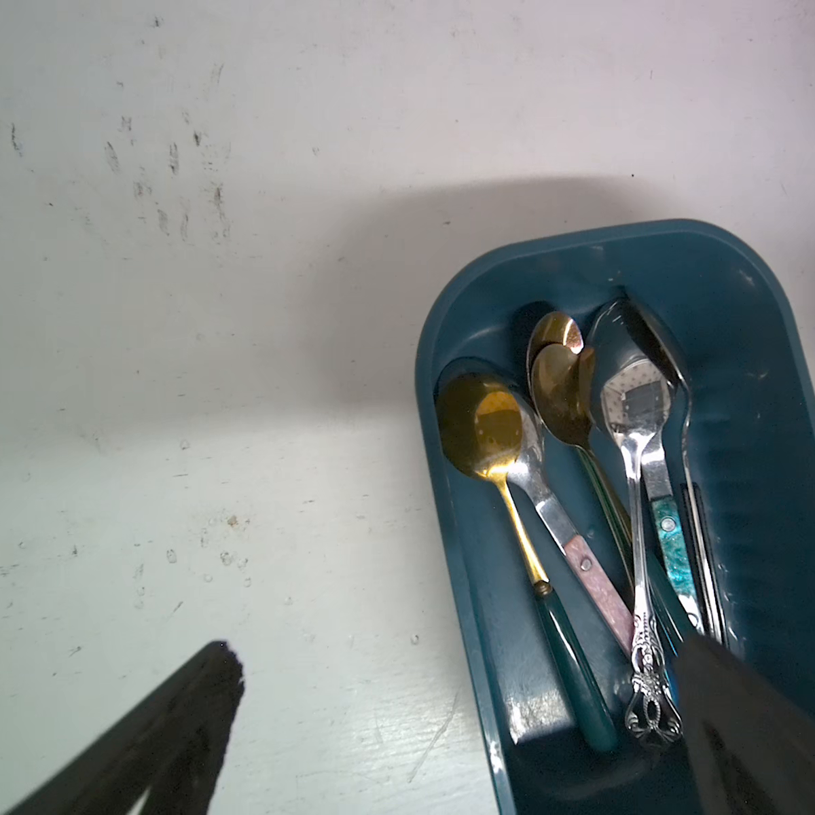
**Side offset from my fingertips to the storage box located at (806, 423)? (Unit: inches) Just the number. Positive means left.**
-5.7

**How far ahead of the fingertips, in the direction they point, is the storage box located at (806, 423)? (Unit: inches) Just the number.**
4.2

